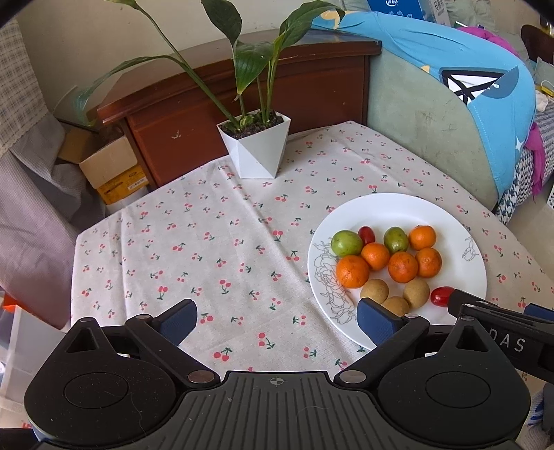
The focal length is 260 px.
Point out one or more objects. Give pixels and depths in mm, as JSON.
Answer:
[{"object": "white plate", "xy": [398, 207], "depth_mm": 297}, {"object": "white pot", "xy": [256, 148], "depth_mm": 333}, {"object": "wooden cabinet", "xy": [323, 86], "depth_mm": 402}]

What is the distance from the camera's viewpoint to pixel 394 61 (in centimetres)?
35.4

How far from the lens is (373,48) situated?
1.176 ft

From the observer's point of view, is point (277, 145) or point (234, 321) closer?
point (234, 321)

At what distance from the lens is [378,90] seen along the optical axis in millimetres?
432

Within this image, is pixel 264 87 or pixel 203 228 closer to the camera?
pixel 203 228

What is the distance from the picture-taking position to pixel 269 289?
26.3 cm

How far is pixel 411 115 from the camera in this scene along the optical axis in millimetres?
391

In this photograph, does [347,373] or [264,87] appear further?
[264,87]

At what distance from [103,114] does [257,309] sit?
12.96 inches

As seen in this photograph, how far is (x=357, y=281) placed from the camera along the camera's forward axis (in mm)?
230

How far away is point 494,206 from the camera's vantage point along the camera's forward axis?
340 mm

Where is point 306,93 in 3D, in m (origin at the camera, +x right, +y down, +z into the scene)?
(0.050, -0.257, 0.401)

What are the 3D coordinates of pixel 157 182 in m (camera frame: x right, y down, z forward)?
(-0.208, -0.098, 0.404)

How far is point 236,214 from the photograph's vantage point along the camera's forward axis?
13.37 inches

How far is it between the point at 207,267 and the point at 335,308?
0.494ft

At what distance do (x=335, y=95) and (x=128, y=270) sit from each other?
17.84 inches

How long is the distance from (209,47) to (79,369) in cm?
61.6
